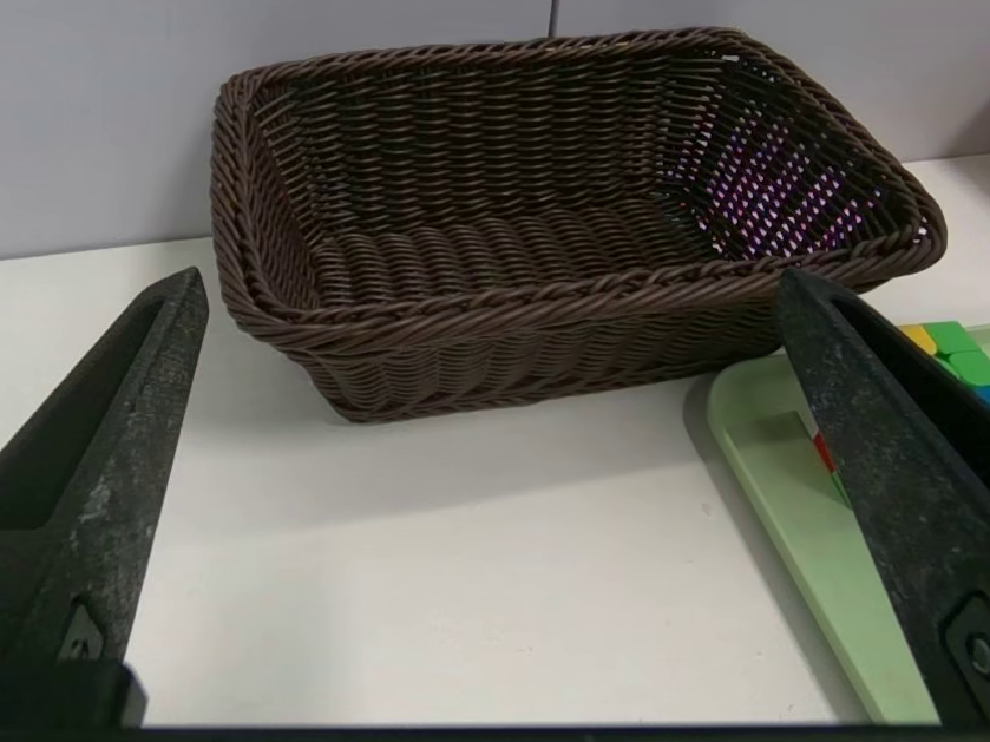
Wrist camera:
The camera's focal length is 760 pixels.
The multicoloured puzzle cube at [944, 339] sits 0.32 m from the camera.
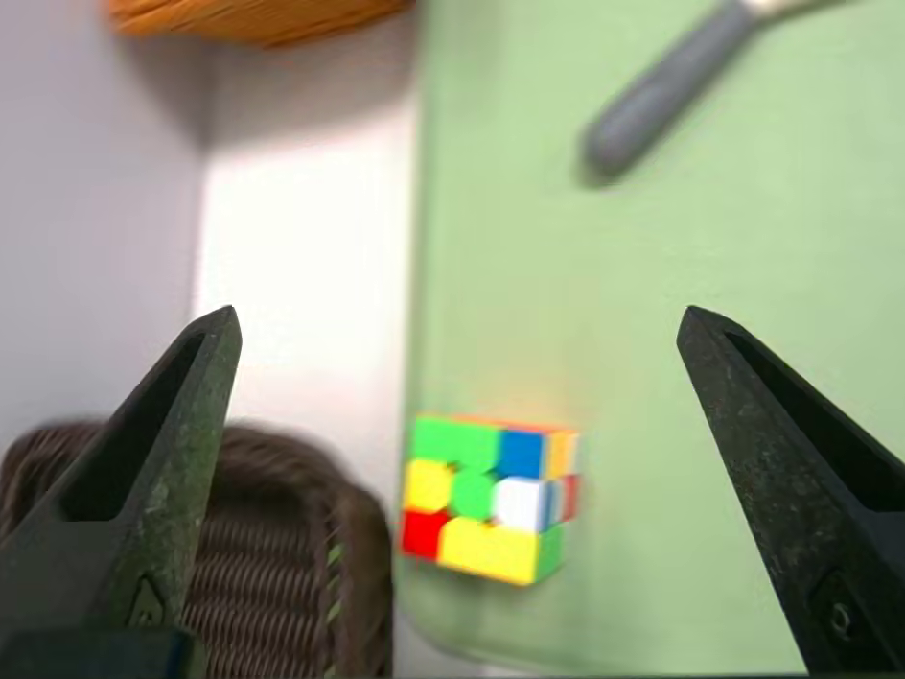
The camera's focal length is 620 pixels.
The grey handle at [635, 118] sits 0.26 m from the camera.
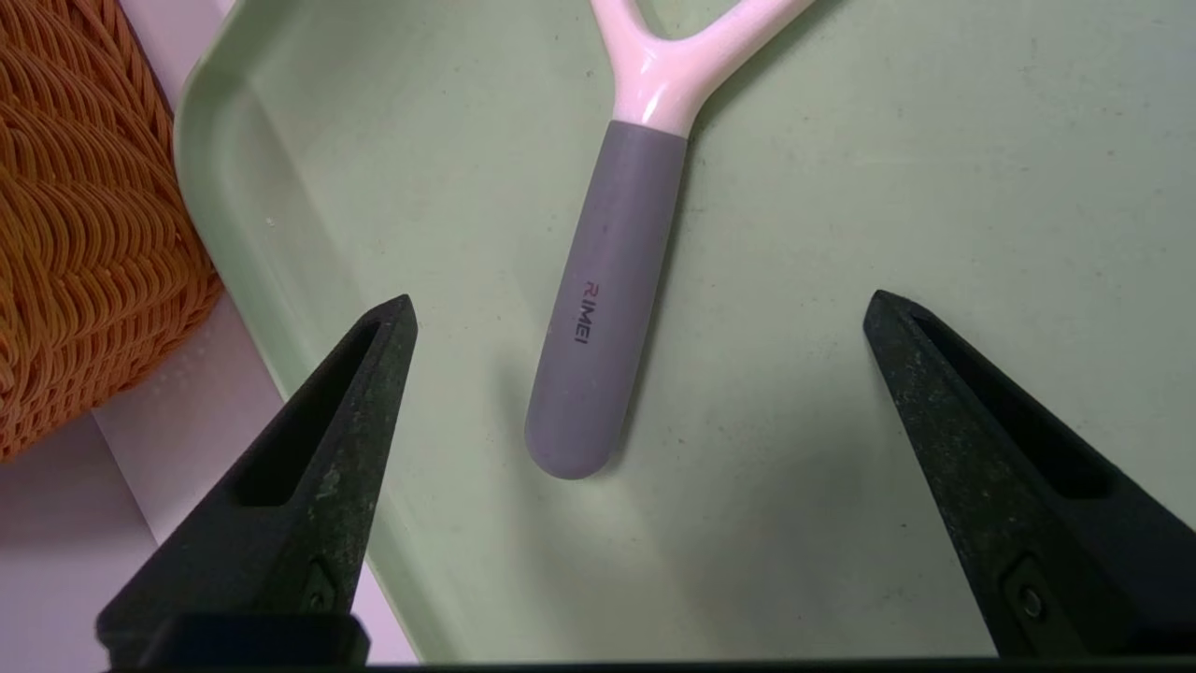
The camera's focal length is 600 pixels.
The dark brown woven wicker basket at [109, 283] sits 0.17 m from the camera.
